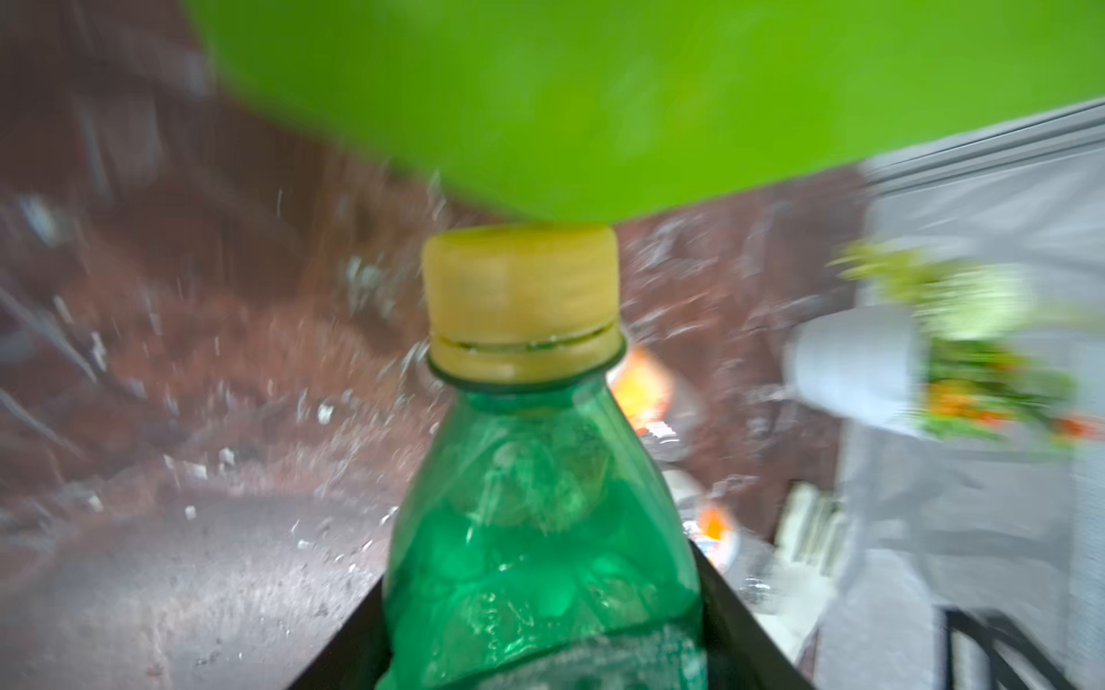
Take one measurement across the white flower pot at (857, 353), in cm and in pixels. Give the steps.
Real size ≈ 10.7 cm
Edges: (849, 418), (861, 307)
Size in pixels = √((861 − 849)² + (418 − 307)²) = 112 px
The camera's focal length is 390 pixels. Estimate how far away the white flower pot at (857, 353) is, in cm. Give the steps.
Distance from the camera = focal length × real size ÷ size in pixels = 390 × 10.7 ÷ 112 = 37.3 cm
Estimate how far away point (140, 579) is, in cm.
16.8
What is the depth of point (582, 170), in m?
0.184
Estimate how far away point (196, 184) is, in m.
0.175
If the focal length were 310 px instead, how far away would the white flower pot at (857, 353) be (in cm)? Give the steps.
Distance from the camera = focal length × real size ÷ size in pixels = 310 × 10.7 ÷ 112 = 29.6 cm
